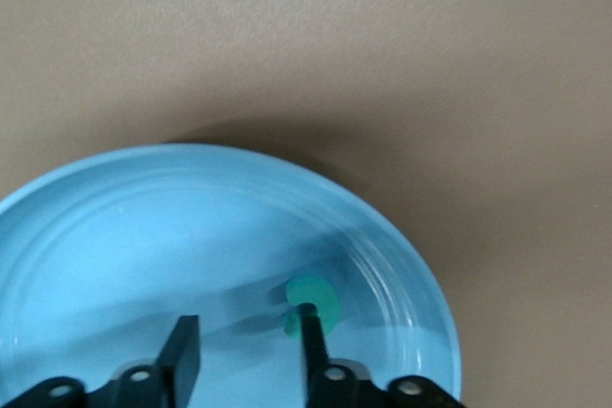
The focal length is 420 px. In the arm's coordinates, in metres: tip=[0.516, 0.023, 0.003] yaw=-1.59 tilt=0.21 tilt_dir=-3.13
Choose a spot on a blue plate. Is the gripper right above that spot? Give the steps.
Blue plate: at (71, 283)
Going straight down, the gripper lands at: (249, 323)
Gap right in the image ≈ -0.069 m
Gap up in the image ≈ 0.021 m
Image right, in the arm's axes = (cos(yaw), sin(yaw)) = (cos(-1.59), sin(-1.59)) = (-0.019, -1.000)
Image up, in the arm's axes = (-sin(yaw), cos(yaw)) = (1.000, -0.019)
Move = gap right · image right + gap up · image up = -0.069 · (-0.019, -1.000) + 0.021 · (1.000, -0.019) = (0.022, 0.069) m
Goal = tip + move = (0.516, 0.023) + (0.022, 0.069) = (0.538, 0.092) m
Length of the move = √(0.022² + 0.069²) = 0.072 m
Lined up (within 0.02 m)? 0.072 ≥ 0.02, so no
